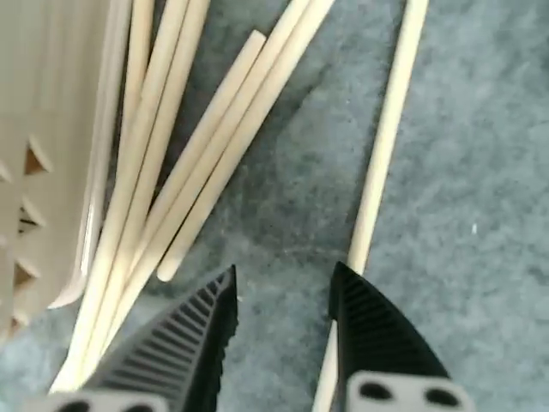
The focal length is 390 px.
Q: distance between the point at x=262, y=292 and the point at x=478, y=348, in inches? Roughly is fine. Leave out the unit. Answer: 3
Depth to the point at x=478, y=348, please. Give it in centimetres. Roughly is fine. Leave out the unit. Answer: 15
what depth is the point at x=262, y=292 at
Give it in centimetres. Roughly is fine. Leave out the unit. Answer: 15
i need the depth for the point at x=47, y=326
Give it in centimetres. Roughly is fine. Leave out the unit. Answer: 16
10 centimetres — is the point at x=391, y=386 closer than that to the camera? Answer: Yes
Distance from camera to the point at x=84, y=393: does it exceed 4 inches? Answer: No
